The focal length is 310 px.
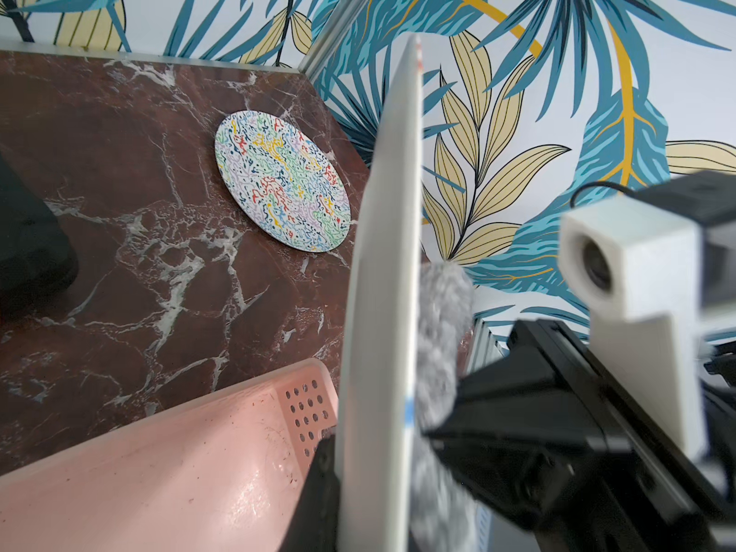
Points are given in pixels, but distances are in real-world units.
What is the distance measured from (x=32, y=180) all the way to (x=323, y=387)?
0.327 metres

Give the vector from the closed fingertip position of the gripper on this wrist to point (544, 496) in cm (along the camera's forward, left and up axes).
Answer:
(4.1, -8.0, -3.7)

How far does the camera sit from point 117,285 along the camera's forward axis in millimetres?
280

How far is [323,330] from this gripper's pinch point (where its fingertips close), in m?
0.353

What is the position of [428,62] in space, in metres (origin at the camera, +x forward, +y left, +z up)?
(0.650, -0.123, 0.414)

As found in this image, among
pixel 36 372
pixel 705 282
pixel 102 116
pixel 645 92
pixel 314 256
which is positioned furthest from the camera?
pixel 645 92

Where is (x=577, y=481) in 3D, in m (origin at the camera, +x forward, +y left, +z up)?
(0.127, -0.081, -0.075)

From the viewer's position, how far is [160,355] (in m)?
0.283

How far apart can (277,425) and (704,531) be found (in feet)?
1.042

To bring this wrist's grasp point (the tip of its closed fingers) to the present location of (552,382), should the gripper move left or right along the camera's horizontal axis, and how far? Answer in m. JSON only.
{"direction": "right", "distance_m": 0.088}

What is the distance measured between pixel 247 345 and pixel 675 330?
346mm

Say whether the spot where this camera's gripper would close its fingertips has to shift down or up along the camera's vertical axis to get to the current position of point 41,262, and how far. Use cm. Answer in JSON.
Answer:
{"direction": "up", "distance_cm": 5.9}

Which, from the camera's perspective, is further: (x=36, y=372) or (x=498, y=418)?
(x=36, y=372)

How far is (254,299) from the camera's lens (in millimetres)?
381

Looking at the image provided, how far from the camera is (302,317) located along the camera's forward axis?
42.4 cm

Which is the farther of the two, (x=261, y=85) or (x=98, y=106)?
(x=261, y=85)

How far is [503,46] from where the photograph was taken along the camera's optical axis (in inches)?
23.21

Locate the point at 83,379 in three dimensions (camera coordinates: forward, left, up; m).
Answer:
(0.237, 0.234, -0.079)

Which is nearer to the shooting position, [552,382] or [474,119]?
[552,382]

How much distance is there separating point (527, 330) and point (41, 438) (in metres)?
0.334

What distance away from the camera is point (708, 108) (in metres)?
0.520

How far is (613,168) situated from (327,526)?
73.8 cm

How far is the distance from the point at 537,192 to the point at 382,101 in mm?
389

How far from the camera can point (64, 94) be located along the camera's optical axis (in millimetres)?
312

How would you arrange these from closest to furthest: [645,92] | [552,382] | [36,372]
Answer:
[552,382] → [36,372] → [645,92]

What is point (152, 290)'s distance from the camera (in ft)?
0.983

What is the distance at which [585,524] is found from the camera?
0.443ft
